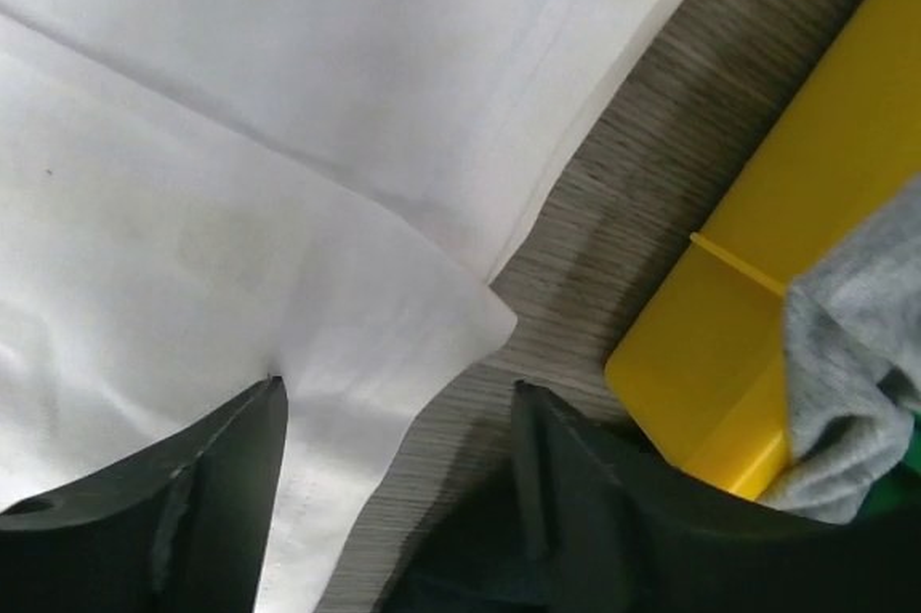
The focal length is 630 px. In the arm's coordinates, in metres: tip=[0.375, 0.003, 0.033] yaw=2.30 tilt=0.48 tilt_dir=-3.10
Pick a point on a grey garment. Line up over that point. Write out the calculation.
Grey garment: pixel (851, 316)
Spot straight below the gripper: (389, 380)
Gap right in the picture ≈ 0.061 m
Gap up in the picture ≈ 0.041 m
Picture right, in the arm's axes = (cos(yaw), sin(yaw)) = (cos(2.30), sin(2.30)) = (-0.666, 0.746)
Picture up, in the arm's axes = (-sin(yaw), cos(yaw)) = (-0.746, -0.666)
Move = gap right * picture right + gap up * picture up = 0.061 * (-0.666, 0.746) + 0.041 * (-0.746, -0.666) = (-0.071, 0.018) m
New position = tip + move = (0.375, 0.003) + (-0.071, 0.018) = (0.304, 0.021) m
Length of the move = sqrt((-0.071)^2 + 0.018^2) = 0.073 m
Already lined up (within 0.02 m)? 0.073 >= 0.02, so no
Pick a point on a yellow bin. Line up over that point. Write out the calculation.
Yellow bin: pixel (694, 372)
Spot straight below the gripper: (389, 380)
Gap right in the picture ≈ 0.070 m
Gap up in the picture ≈ 0.005 m
Picture right, in the arm's axes = (cos(yaw), sin(yaw)) = (cos(2.30), sin(2.30)) = (-0.666, 0.746)
Picture up, in the arm's axes = (-sin(yaw), cos(yaw)) = (-0.746, -0.666)
Move = gap right * picture right + gap up * picture up = 0.070 * (-0.666, 0.746) + 0.005 * (-0.746, -0.666) = (-0.050, 0.049) m
New position = tip + move = (0.375, 0.003) + (-0.050, 0.049) = (0.325, 0.052) m
Length of the move = sqrt((-0.050)^2 + 0.049^2) = 0.070 m
Already lined up (within 0.02 m)? 0.070 >= 0.02, so no
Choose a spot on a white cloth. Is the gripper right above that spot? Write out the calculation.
White cloth: pixel (172, 144)
Spot straight below the gripper: (389, 380)
Gap right in the picture ≈ -0.041 m
Gap up in the picture ≈ 0.061 m
Picture right, in the arm's axes = (cos(yaw), sin(yaw)) = (cos(2.30), sin(2.30)) = (-0.666, 0.746)
Picture up, in the arm's axes = (-sin(yaw), cos(yaw)) = (-0.746, -0.666)
Move = gap right * picture right + gap up * picture up = -0.041 * (-0.666, 0.746) + 0.061 * (-0.746, -0.666) = (-0.018, -0.071) m
New position = tip + move = (0.375, 0.003) + (-0.018, -0.071) = (0.357, -0.068) m
Length of the move = sqrt((-0.018)^2 + (-0.071)^2) = 0.073 m
Lined up (within 0.02 m)? 0.073 >= 0.02, so no
